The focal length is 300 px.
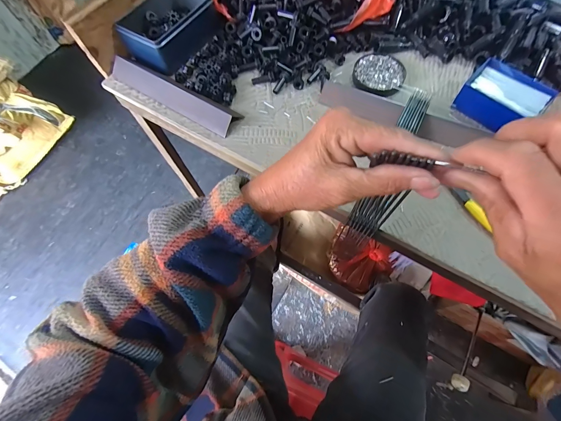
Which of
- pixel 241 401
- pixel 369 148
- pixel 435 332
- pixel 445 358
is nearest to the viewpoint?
pixel 369 148

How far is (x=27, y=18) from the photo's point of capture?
69.61 inches

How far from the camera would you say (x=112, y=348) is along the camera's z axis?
0.230 meters

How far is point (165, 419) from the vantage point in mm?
318

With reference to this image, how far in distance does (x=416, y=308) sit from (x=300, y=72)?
451mm

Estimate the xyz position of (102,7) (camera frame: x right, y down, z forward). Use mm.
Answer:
(-273, -313, 472)

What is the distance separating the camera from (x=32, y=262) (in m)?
1.387

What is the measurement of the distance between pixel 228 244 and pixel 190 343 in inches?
4.26

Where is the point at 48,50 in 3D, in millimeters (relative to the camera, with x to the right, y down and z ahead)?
(-1470, -1015, 1963)

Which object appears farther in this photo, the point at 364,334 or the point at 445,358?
the point at 445,358

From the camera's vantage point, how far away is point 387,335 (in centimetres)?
49.3

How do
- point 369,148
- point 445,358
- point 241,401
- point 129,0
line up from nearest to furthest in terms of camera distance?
point 369,148 < point 241,401 < point 129,0 < point 445,358

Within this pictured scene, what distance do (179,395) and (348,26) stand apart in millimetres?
593

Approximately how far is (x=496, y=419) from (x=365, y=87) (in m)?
1.031

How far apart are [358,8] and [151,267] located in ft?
1.729

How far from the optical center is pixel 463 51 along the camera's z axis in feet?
1.677

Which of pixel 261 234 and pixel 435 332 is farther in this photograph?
pixel 435 332

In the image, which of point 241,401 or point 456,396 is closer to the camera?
point 241,401

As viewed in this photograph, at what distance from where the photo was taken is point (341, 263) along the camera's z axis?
1.042 metres

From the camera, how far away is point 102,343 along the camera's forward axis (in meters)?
0.228

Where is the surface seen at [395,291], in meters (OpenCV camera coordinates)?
(0.212, 0.149, 0.536)

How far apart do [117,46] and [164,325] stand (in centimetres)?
50.3

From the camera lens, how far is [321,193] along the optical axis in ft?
0.647
